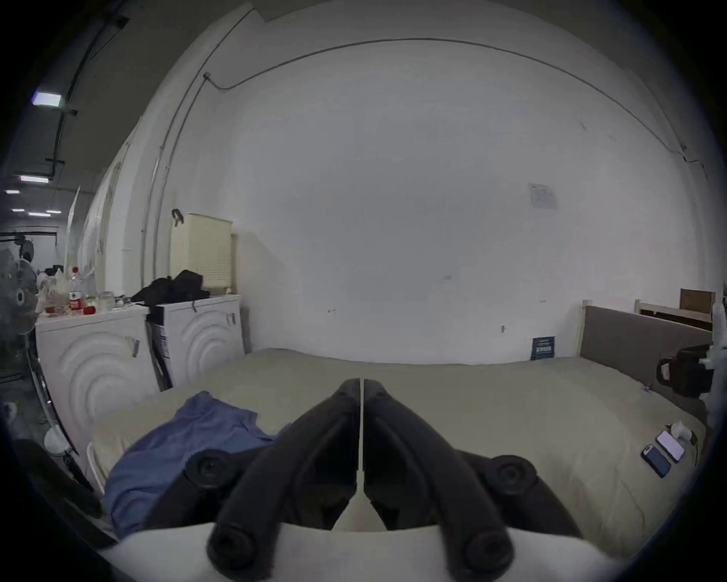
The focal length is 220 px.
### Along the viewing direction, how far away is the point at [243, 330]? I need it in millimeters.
~1375 mm

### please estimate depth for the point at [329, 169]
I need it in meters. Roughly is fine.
~1.18 m

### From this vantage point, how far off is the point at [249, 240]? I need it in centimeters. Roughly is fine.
~133 cm

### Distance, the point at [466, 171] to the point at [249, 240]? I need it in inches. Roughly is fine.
~57 in

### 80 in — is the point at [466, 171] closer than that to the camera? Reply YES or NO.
YES

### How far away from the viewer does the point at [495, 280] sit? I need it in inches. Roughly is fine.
~41 in

